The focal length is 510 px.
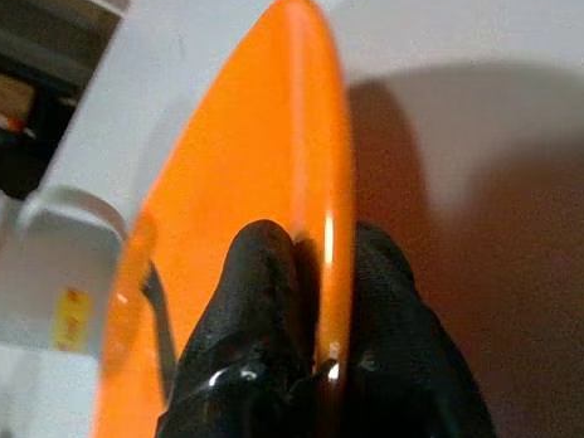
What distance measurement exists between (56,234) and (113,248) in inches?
1.34

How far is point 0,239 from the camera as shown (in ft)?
0.845

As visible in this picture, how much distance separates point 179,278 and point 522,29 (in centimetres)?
14.9

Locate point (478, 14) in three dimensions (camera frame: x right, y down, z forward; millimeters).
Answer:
(46, -51, 127)

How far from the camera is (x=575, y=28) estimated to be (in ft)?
0.341

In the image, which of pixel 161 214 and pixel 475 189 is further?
pixel 161 214

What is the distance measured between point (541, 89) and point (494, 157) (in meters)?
0.016

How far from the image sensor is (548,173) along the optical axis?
100mm

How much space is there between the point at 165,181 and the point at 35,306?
0.108 meters

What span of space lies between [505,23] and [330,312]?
0.090m

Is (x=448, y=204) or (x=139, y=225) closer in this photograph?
(x=448, y=204)

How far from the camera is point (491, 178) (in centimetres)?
11.1

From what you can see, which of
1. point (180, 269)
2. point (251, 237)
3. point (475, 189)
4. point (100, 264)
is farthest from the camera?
point (100, 264)

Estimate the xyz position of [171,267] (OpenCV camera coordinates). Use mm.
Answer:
(-51, 21, 215)

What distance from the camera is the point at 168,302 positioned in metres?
0.213

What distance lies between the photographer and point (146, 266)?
24.3 cm

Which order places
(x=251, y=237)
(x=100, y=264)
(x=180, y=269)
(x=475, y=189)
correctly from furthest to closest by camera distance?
1. (x=100, y=264)
2. (x=180, y=269)
3. (x=475, y=189)
4. (x=251, y=237)

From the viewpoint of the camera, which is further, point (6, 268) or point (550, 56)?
point (6, 268)

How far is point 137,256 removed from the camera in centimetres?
25.4

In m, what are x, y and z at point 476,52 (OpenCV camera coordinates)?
(0.044, -0.040, 0.124)

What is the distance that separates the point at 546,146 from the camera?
0.336 feet

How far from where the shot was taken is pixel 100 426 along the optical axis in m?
0.243
